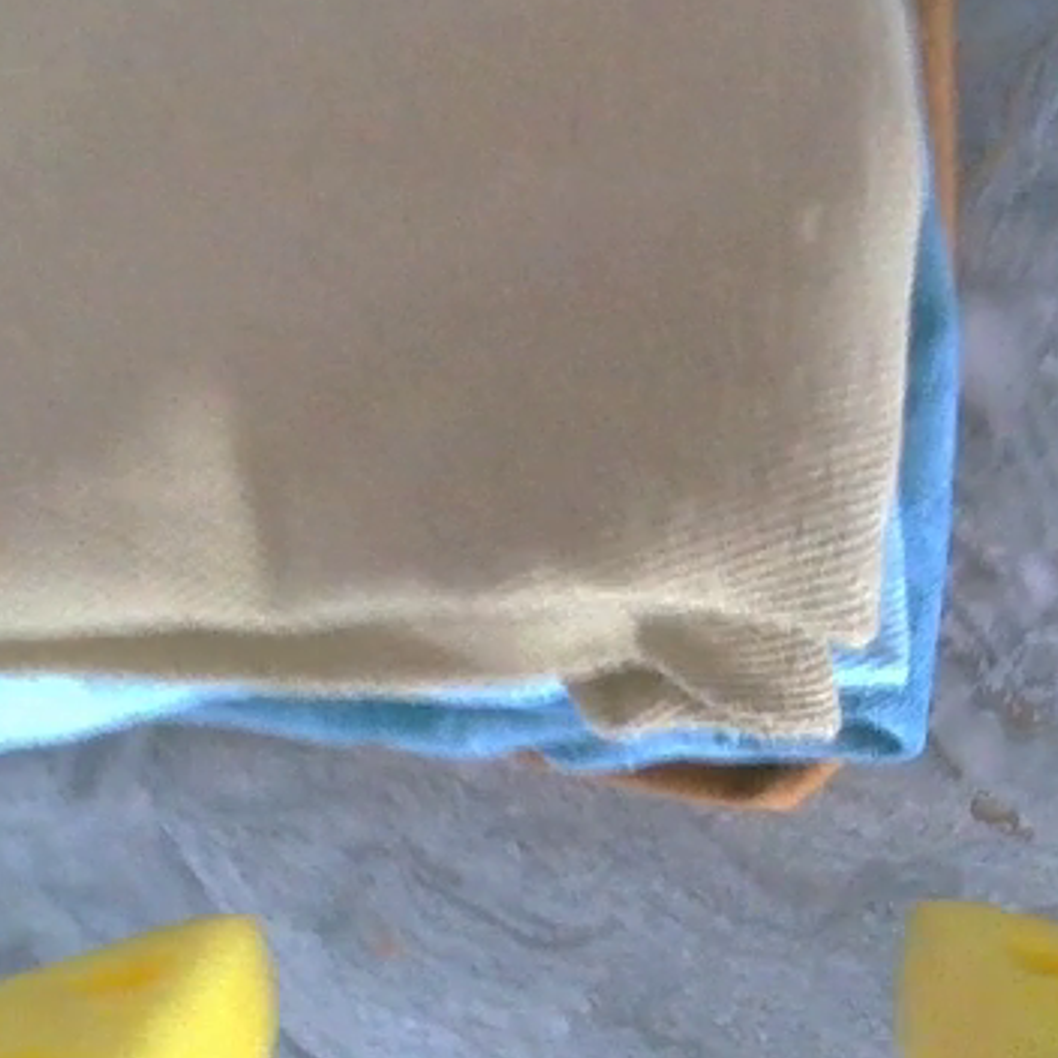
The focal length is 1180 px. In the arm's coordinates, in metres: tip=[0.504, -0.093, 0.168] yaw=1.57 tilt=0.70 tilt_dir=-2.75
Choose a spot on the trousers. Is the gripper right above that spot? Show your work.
Trousers: at (244, 226)
Spot straight below the gripper: (807, 845)
Offset right in the image ≈ -0.053 m
Offset up in the image ≈ 0.084 m
Image right, in the arm's axes = (cos(yaw), sin(yaw)) = (cos(1.57), sin(1.57)) = (0.001, 1.000)
Image up, in the arm's axes = (-sin(yaw), cos(yaw)) = (-1.000, 0.001)
Move = offset right × image right + offset up × image up = -0.053 × (0.001, 1.000) + 0.084 × (-1.000, 0.001) = (-0.084, -0.053) m
New position = tip + move = (0.504, -0.093) + (-0.084, -0.053) = (0.420, -0.146) m
Distance to move = √((-0.084)² + (-0.053)²) = 0.099 m
Lined up (within 0.02 m)? 0.099 ≥ 0.02, so no
